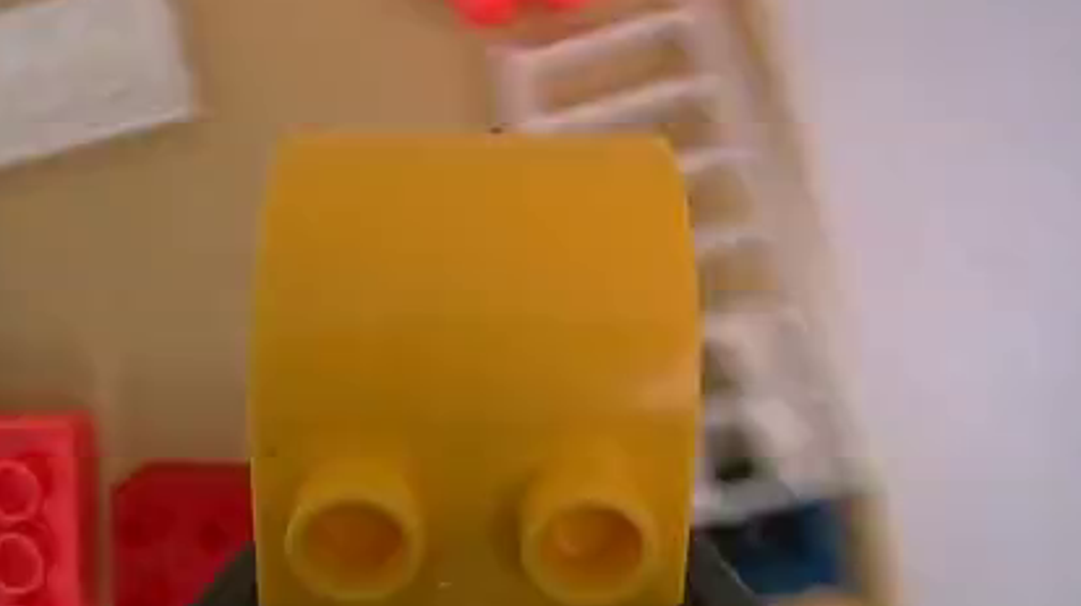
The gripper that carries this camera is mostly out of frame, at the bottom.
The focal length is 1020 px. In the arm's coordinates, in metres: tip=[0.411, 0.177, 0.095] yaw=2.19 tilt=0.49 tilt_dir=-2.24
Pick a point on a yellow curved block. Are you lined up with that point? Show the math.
Yellow curved block: at (476, 395)
Spot straight below the gripper: (471, 586)
Offset right in the picture ~ 0.003 m
Offset up in the picture ~ 0.020 m
Picture right, in the arm's axes = (cos(yaw), sin(yaw)) = (cos(2.19), sin(2.19)) = (-0.580, 0.814)
Picture up, in the arm's axes = (-sin(yaw), cos(yaw)) = (-0.814, -0.580)
Move = offset right * picture right + offset up * picture up = 0.003 * (-0.580, 0.814) + 0.020 * (-0.814, -0.580) = (-0.018, -0.009) m
New position = tip + move = (0.411, 0.177) + (-0.018, -0.009) = (0.393, 0.168) m
Length of the move = sqrt((-0.018)**2 + (-0.009)**2) = 0.02012 m
Lined up (within 0.02 m)? 0.02012 >= 0.02, so no
